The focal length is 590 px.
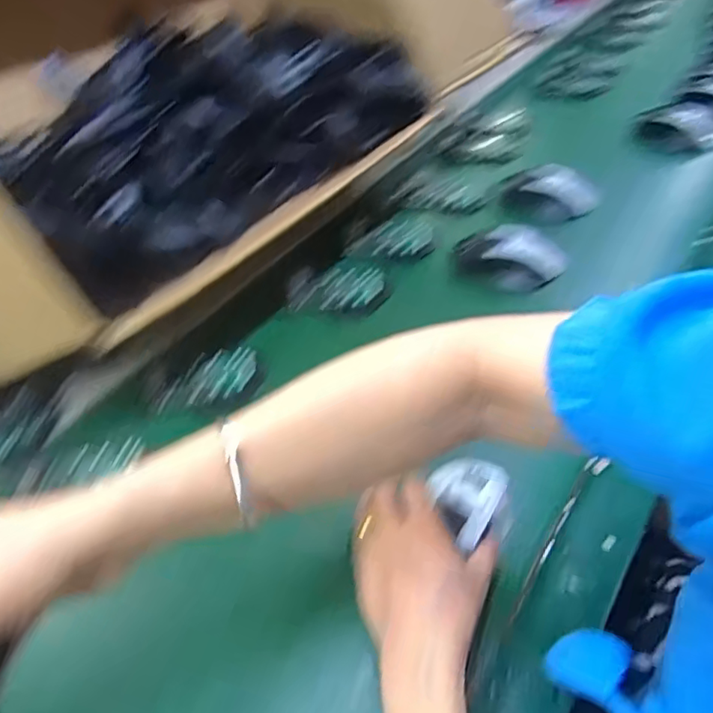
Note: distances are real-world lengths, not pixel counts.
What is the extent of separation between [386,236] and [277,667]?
47.4cm

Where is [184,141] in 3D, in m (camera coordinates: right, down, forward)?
(-0.188, -0.235, 0.643)

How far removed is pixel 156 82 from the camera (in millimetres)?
648

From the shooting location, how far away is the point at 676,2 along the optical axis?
1364 millimetres

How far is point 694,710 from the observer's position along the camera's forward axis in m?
0.29

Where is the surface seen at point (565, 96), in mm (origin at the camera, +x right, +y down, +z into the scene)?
(362, -451, 1020)

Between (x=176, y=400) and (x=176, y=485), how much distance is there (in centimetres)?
25.7

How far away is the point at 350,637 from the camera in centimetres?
42.9

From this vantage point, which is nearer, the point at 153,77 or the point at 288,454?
the point at 288,454

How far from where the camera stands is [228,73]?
26.75 inches

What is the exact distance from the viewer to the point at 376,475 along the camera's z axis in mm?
331

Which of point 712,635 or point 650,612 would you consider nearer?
point 712,635

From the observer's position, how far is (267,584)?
17.46 inches

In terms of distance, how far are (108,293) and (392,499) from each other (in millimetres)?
315

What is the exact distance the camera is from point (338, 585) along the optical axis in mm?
451

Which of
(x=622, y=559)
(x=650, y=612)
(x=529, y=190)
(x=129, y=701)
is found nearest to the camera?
(x=129, y=701)

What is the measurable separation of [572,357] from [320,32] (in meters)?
0.63

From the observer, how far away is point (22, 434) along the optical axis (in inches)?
20.33

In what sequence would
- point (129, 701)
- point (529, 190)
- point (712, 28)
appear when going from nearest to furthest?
point (129, 701)
point (529, 190)
point (712, 28)

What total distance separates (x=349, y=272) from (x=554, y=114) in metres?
0.55

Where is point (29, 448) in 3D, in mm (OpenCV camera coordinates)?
(-285, 81, 512)

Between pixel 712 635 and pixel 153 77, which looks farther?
pixel 153 77

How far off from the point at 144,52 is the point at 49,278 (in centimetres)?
35.2
